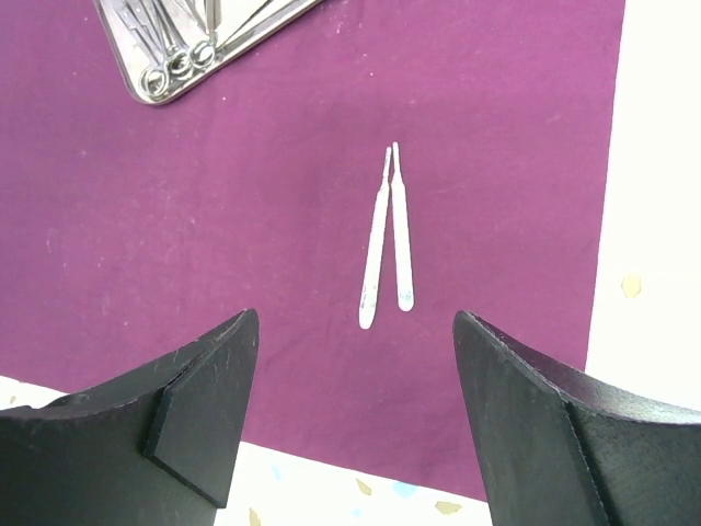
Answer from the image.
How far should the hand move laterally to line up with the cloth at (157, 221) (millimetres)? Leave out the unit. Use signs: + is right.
-177

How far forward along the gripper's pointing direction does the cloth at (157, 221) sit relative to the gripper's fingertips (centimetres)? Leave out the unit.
19.2

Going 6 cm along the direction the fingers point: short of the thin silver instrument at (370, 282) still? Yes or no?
yes

